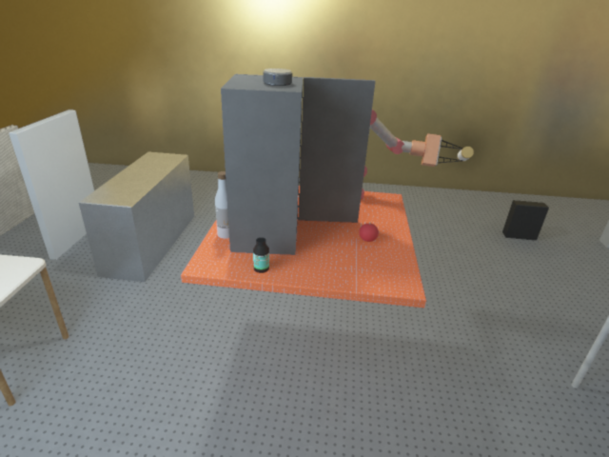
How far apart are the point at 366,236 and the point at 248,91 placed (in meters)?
0.622

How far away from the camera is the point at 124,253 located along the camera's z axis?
2.337m

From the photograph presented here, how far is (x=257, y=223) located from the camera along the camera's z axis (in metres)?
1.276

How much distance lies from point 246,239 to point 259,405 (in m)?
0.839

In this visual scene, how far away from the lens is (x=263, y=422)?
1.663 meters

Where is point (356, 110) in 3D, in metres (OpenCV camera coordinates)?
(0.171, -0.389, 1.332)

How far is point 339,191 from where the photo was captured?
147.8 centimetres

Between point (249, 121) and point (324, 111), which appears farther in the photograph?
point (324, 111)

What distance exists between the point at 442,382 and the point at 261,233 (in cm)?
120.0

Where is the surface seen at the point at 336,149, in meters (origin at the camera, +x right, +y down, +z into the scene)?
(0.111, -0.273, 1.399)

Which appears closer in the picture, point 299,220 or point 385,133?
point 299,220

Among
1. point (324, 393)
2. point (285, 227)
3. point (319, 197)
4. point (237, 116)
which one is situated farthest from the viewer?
point (324, 393)

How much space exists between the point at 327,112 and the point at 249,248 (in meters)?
0.519

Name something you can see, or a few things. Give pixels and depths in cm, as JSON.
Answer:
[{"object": "bottle", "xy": [222, 207], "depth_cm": 134.5}, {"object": "can", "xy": [277, 76], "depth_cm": 112.8}]

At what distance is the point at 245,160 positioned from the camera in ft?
3.848

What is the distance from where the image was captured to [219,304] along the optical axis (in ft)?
7.497

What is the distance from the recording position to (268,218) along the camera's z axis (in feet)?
4.157

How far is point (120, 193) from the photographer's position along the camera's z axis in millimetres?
2310
